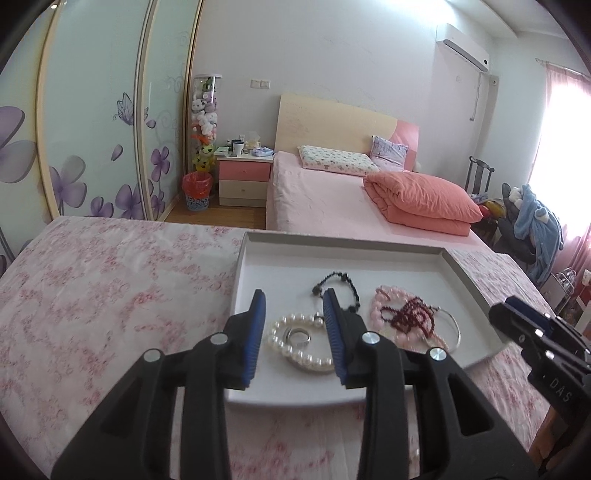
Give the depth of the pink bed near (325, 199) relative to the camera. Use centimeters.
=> Approx. 125.9 cm
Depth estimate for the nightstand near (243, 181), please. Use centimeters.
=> Approx. 183.3 cm
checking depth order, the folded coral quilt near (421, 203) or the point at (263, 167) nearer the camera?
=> The folded coral quilt near (421, 203)
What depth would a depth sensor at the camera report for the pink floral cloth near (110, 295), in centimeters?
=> Approx. 19.3 cm
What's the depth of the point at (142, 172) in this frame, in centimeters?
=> Approx. 118.0 cm
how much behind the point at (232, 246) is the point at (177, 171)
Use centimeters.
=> Approx. 151.7 cm
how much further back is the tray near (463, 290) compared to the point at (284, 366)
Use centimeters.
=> Approx. 9.4 cm
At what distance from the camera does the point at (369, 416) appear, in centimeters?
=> Approx. 4.6 cm
